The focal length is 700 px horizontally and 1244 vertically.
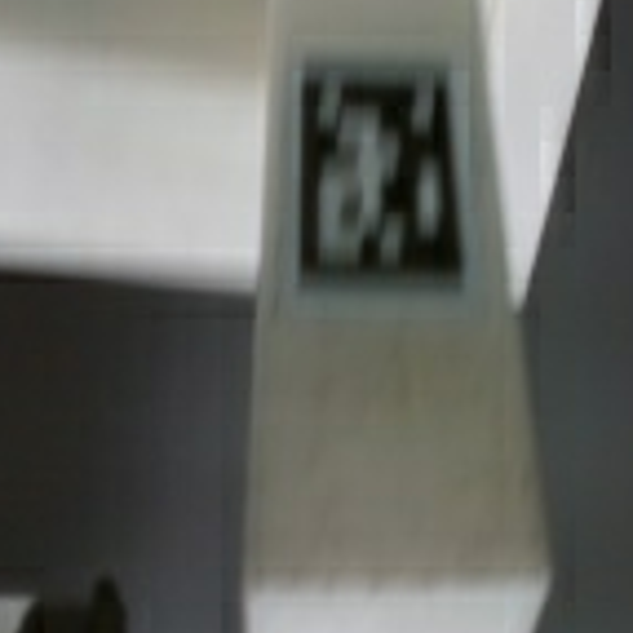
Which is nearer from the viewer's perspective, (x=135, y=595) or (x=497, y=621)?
(x=497, y=621)

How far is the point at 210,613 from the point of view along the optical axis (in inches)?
9.99

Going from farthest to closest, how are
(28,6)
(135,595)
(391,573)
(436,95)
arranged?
(135,595) → (28,6) → (436,95) → (391,573)

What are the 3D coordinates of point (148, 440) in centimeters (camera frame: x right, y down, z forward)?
(-5.1, 2.1, 21.8)

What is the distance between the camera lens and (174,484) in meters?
0.23

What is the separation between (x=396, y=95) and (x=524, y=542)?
0.125ft

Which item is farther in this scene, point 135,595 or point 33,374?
point 135,595

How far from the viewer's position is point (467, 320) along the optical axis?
79 millimetres

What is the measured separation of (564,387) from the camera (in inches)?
8.47

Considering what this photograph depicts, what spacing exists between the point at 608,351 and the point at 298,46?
0.15 m

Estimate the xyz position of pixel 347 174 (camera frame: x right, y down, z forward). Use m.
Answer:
(0.004, -0.010, 0.087)

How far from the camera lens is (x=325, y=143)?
0.09 m

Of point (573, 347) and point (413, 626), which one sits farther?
point (573, 347)

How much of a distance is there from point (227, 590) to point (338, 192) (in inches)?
7.00

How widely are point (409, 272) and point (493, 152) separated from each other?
0.02 m

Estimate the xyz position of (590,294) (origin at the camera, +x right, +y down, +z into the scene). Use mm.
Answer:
(80, -4, 200)

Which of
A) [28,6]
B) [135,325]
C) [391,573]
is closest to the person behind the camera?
[391,573]

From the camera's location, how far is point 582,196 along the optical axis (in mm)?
186

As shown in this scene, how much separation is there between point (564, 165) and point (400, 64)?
0.10m

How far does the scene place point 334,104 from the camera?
91 mm

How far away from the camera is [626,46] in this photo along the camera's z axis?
0.550 feet

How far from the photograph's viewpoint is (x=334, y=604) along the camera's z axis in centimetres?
6.9

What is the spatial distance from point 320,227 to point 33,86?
0.250 feet
